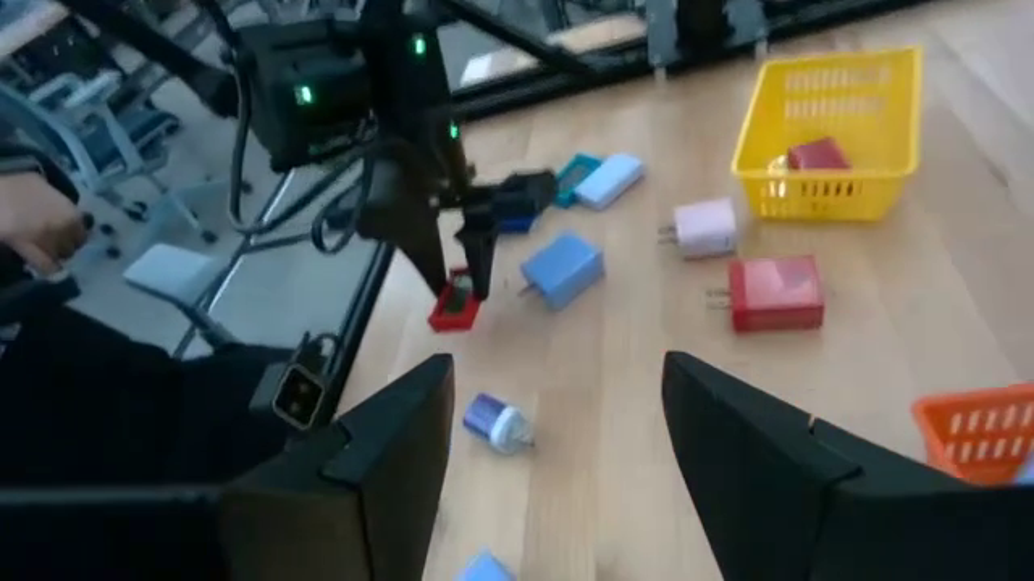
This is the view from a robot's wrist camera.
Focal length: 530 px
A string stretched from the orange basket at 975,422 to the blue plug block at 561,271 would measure 27 centimeters.
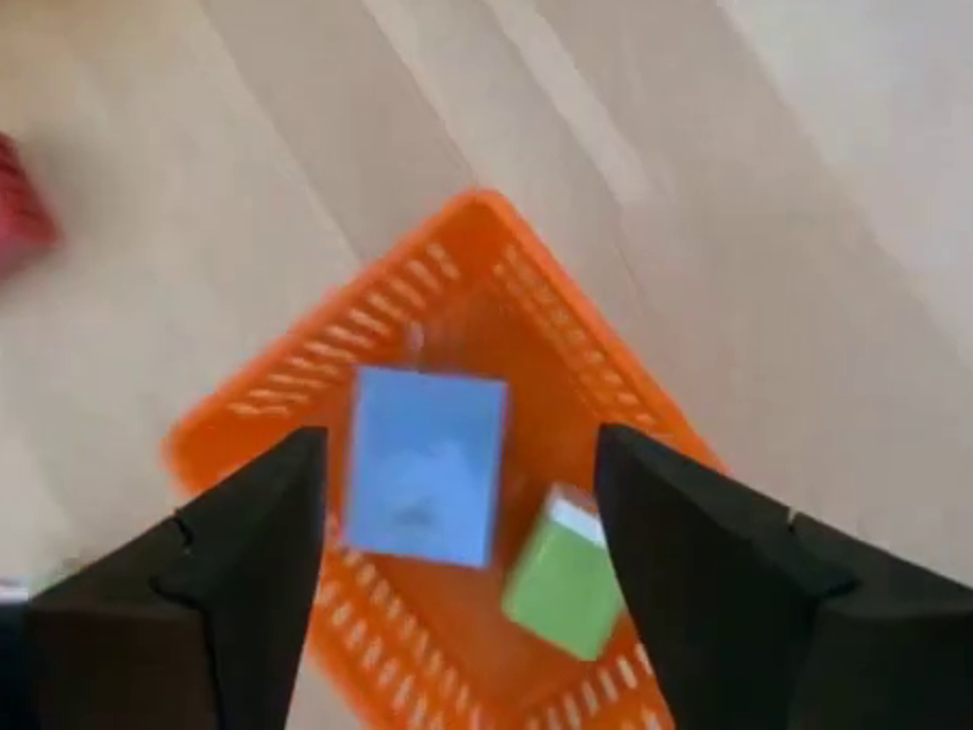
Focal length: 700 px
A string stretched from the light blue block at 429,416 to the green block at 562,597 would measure 6 centimeters.
